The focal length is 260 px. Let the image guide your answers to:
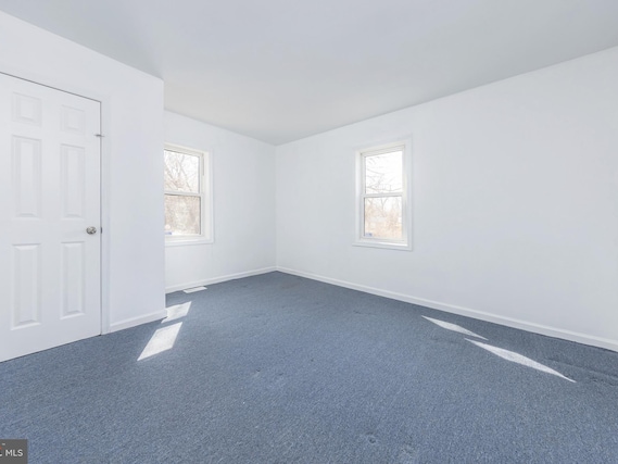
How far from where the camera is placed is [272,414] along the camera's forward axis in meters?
1.49

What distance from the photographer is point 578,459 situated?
1.28 metres

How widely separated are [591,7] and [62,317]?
468cm

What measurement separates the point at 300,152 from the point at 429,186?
2474 millimetres

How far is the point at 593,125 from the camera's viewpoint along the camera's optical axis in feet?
7.81

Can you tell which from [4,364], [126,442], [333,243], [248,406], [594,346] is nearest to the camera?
[126,442]

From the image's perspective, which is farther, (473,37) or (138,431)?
(473,37)

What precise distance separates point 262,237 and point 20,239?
3.45 meters

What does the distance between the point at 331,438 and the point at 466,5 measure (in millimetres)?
2836

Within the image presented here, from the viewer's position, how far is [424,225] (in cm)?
340

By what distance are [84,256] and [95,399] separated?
1314mm

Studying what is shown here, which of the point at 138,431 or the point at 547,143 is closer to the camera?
the point at 138,431

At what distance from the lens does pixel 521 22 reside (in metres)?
2.02

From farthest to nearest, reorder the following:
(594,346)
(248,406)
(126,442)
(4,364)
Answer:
(594,346)
(4,364)
(248,406)
(126,442)

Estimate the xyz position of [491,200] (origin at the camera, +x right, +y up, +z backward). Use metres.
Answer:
(1.95, 0.34, -2.89)

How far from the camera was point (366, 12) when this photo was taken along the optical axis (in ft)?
6.26

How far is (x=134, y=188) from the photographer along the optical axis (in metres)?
2.58

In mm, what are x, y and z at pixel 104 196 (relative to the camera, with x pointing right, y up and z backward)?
(-1923, 336, -2399)

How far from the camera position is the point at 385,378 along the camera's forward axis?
6.12ft

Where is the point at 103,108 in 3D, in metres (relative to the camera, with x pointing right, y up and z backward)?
(-1.93, 1.16, -2.39)

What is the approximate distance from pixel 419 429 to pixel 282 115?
3.71 metres

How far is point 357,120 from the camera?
3.95 m

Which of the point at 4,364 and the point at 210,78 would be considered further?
the point at 210,78
